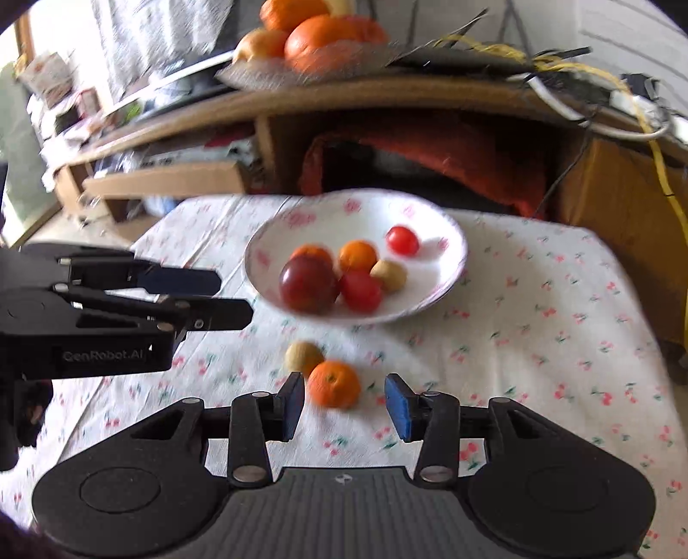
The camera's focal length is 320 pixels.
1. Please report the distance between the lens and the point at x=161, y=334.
The camera is 10.7 centimeters from the point at x=161, y=334.
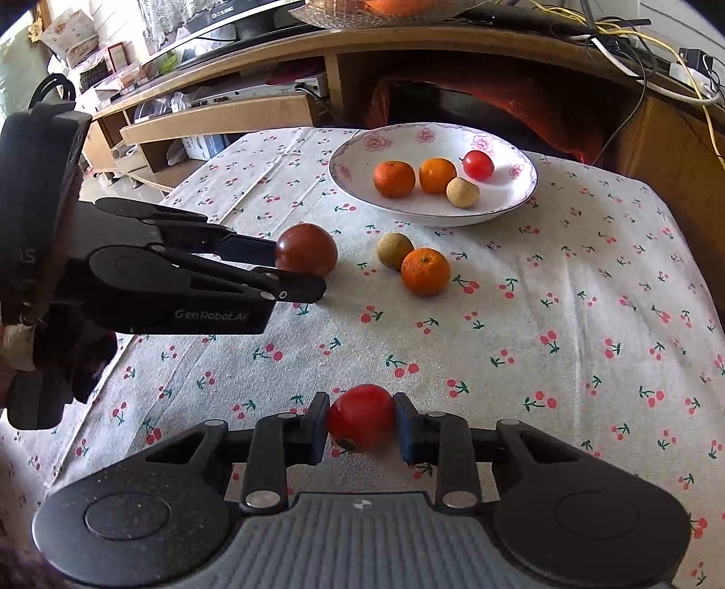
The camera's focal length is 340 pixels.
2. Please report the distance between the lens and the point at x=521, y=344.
The camera is 18.3 centimeters from the point at x=521, y=344.
